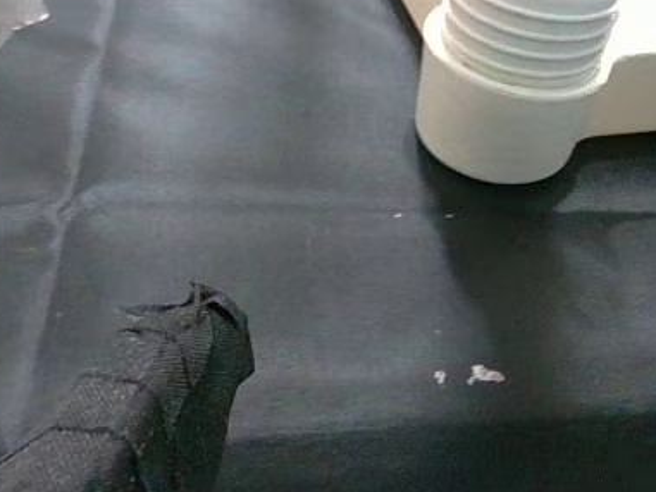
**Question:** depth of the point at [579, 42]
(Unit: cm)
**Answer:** 17.0 centimetres or so.

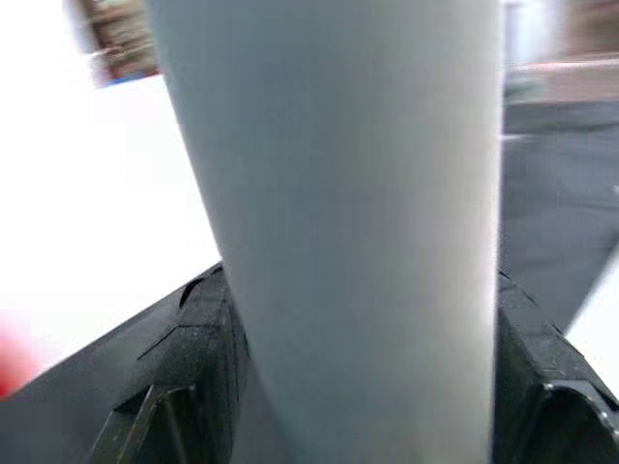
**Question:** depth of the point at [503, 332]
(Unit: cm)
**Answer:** 6.5 centimetres or so.

